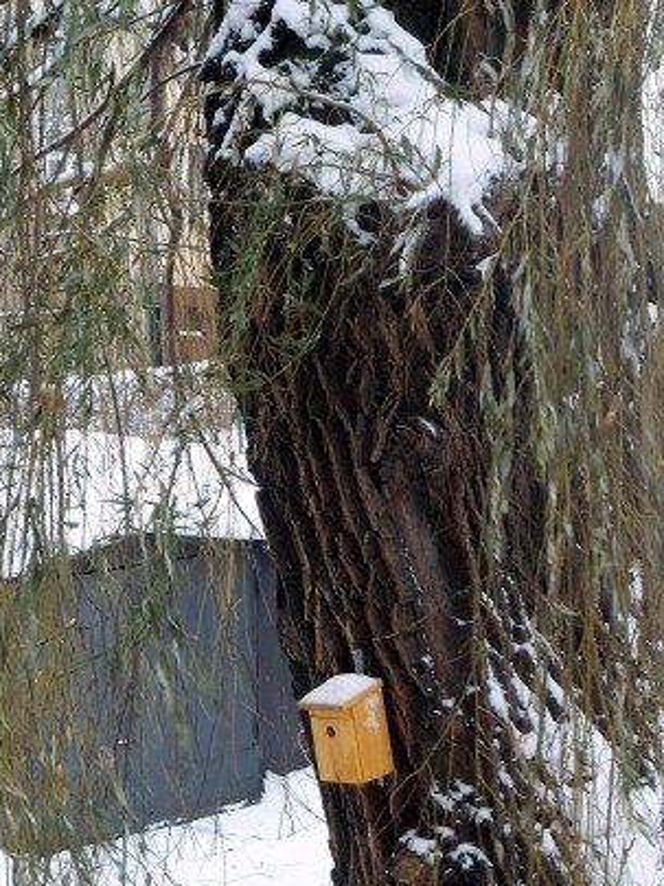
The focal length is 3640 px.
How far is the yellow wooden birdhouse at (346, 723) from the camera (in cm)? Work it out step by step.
Opposite edges: (341, 674), (357, 786)
True span ≈ 17.6 cm
Span in the image = √((357 - 341)² + (786 - 674)²) = 113 px
Depth = focal length × true span / span in the image = 3640 × 17.6 / 113 = 566.9 cm
